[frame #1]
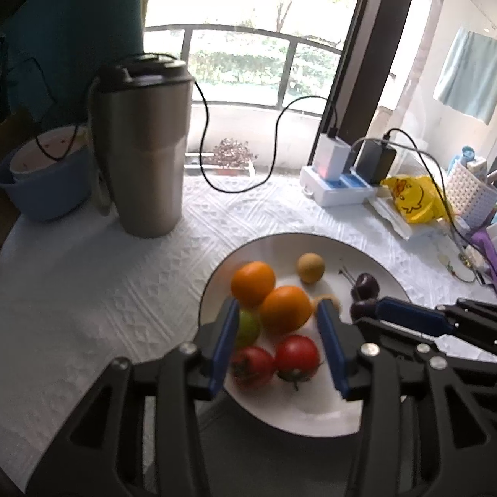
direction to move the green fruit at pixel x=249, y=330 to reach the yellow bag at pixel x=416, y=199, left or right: right
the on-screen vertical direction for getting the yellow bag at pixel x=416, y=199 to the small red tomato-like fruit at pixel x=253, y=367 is down
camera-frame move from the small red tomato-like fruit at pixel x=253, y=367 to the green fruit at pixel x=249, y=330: 0 cm left, 2 cm up and 2 cm forward
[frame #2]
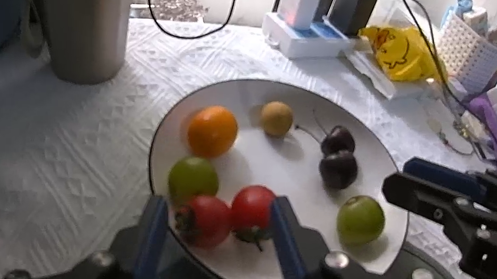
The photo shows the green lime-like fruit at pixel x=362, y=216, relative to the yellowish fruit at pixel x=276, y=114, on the right.
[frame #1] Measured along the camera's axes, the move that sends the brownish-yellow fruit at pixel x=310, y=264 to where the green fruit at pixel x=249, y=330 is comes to 5 cm left, 4 cm down and 6 cm back.
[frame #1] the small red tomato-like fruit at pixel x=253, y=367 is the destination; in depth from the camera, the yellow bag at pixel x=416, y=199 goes closer
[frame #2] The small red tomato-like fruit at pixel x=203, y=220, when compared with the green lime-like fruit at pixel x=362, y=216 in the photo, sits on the left.
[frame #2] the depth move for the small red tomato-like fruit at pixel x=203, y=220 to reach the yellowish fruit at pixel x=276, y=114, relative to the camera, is farther
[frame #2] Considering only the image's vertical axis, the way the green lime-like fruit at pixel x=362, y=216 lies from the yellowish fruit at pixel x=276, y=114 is down.
